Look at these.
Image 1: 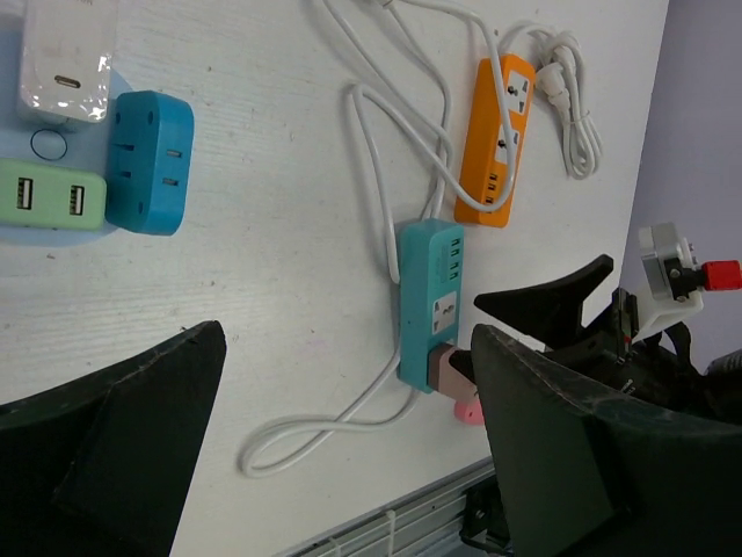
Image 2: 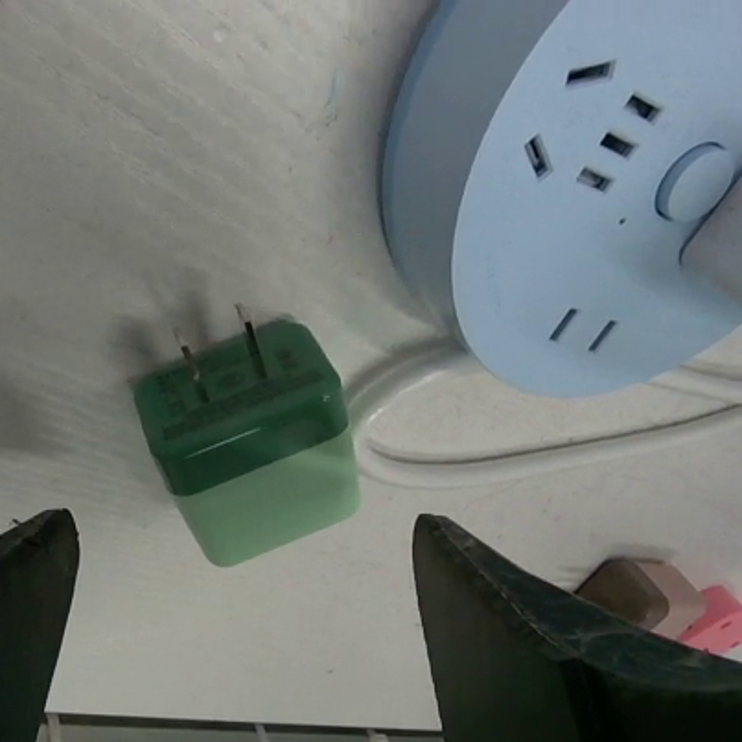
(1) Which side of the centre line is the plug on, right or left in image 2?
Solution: Left.
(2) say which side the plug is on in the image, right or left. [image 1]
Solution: Left.
